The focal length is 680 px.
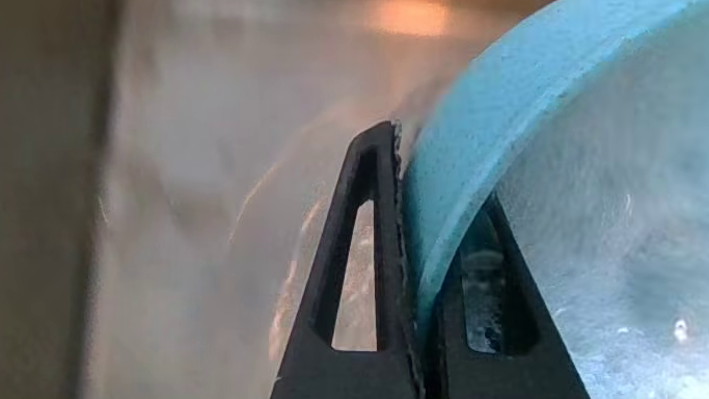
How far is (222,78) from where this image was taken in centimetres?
43.1

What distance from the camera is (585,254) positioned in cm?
15.6

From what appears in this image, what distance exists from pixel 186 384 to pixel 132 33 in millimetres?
220

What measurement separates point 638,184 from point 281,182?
302 mm

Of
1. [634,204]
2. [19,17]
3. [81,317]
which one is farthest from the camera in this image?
[81,317]

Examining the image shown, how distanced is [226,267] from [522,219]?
299mm

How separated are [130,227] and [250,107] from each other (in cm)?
10.6

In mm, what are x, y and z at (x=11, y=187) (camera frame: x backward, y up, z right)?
(-272, 5, -140)

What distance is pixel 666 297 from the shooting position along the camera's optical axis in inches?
6.29

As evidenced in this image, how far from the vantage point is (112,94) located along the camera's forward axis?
40.8 centimetres

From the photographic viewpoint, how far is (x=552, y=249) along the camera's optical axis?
15.5cm

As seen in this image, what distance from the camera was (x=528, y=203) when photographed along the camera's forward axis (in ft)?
0.485

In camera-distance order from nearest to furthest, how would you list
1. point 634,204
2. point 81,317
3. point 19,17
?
point 634,204 < point 19,17 < point 81,317

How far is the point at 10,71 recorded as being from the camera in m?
0.263

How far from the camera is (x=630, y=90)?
138 mm

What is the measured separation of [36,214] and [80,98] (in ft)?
0.262

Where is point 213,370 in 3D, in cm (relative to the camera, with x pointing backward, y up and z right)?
(-41.4, -10.4, -8.6)

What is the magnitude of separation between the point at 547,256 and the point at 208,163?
305 mm

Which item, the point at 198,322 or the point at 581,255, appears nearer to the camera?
the point at 581,255

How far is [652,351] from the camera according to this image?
160 mm

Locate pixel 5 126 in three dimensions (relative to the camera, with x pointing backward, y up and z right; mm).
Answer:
(-260, 29, -137)

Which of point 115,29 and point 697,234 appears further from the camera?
point 115,29

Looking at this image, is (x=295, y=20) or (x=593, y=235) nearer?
(x=593, y=235)
